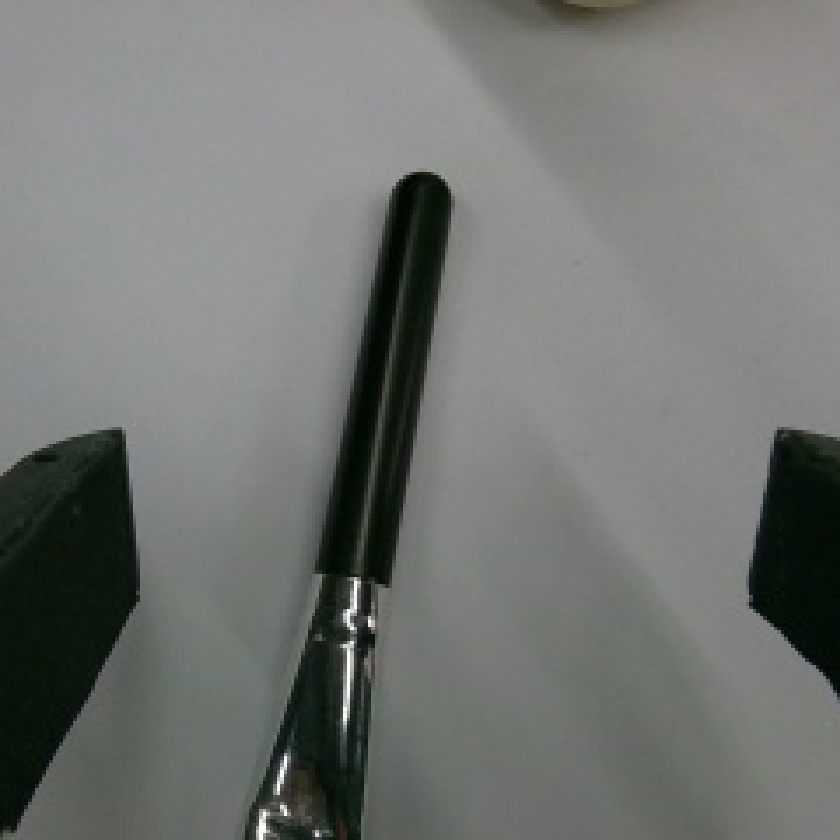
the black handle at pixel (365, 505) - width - 1.1 centimetres
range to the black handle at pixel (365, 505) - 11.9 centimetres
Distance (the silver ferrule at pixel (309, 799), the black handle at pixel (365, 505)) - 4.3 centimetres
